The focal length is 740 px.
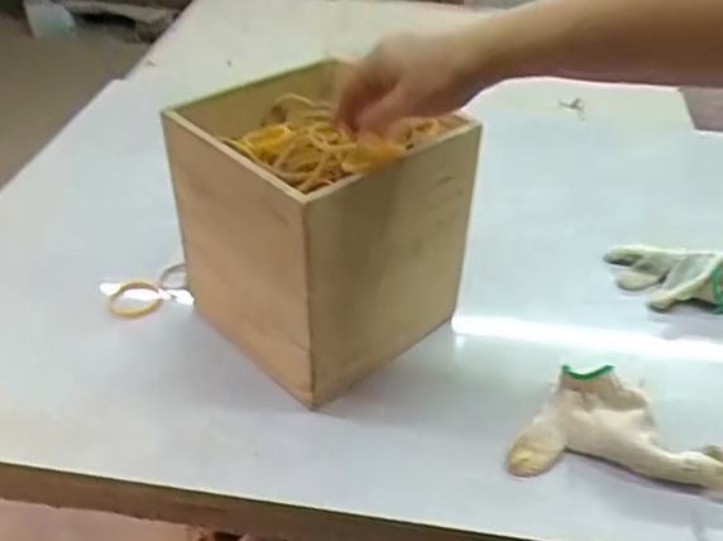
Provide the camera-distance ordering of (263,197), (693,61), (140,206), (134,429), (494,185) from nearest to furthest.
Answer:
1. (693,61)
2. (263,197)
3. (134,429)
4. (494,185)
5. (140,206)

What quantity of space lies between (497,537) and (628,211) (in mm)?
639

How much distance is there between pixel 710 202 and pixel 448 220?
63.0 cm

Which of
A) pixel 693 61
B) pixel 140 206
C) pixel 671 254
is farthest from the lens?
pixel 140 206

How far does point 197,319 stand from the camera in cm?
78.6

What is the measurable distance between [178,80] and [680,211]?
0.94 meters

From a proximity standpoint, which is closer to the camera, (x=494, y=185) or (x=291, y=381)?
(x=291, y=381)

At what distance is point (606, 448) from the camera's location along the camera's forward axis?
655mm

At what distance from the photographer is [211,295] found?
2.464 feet

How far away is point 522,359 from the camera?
947 millimetres

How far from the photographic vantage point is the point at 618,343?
88.5 cm

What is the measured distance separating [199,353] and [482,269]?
0.56m

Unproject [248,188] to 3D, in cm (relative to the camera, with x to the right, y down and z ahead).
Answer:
(-9.3, -6.7, 60.8)

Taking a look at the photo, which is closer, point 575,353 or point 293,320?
point 293,320

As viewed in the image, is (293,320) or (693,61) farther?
(293,320)

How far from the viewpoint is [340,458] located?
0.66 metres

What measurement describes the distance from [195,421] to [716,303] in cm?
59.7

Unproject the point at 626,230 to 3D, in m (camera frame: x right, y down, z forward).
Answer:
(0.401, -0.060, 1.127)

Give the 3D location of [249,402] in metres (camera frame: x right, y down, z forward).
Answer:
(-0.107, 0.126, 0.710)

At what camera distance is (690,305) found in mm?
858

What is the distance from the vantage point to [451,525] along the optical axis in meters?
0.61

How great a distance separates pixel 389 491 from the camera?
0.63 meters

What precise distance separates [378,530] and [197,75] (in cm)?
106.4
